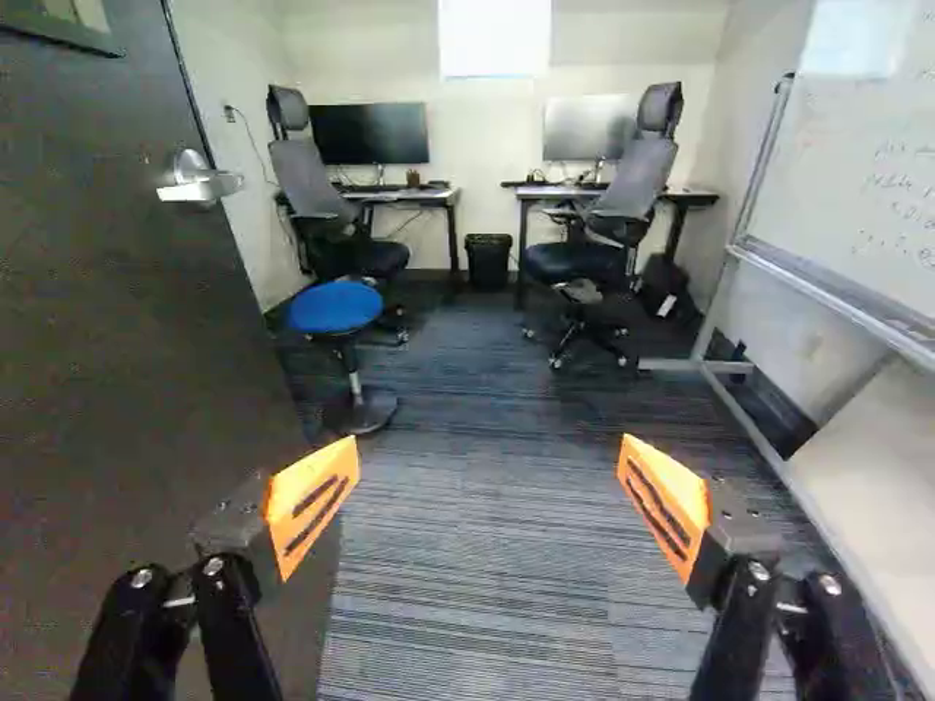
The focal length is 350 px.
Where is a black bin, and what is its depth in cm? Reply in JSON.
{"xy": [488, 249], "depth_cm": 263.8}
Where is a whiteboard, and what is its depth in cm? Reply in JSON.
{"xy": [845, 197], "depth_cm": 92.6}
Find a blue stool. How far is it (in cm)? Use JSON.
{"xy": [329, 313], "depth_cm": 117.6}
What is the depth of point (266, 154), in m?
2.208
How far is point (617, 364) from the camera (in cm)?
186.9
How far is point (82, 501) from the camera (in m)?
0.297
